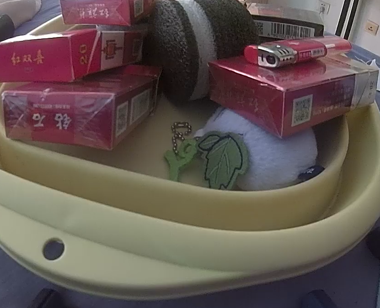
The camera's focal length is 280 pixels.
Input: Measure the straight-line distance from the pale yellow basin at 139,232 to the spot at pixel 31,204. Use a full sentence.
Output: Going straight from the pale yellow basin at 139,232 to the spot at pixel 31,204 covers 3.1 cm.
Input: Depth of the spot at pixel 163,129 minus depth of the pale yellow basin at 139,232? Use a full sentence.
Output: Subtracting the depth of the pale yellow basin at 139,232 from that of the spot at pixel 163,129 gives 6.2 cm.
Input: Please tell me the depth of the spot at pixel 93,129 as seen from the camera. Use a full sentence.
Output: The spot at pixel 93,129 has a depth from the camera of 8.8 cm.
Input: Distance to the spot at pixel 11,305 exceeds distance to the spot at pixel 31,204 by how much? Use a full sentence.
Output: The extra depth of the spot at pixel 11,305 over the spot at pixel 31,204 is 2.5 cm.
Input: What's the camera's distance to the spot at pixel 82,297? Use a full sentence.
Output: The distance from the camera to the spot at pixel 82,297 is 9.8 cm.
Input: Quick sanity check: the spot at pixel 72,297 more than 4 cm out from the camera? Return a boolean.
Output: true
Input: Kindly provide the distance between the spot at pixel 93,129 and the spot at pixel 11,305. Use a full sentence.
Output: Between the spot at pixel 93,129 and the spot at pixel 11,305, the distance is 8.4 cm.
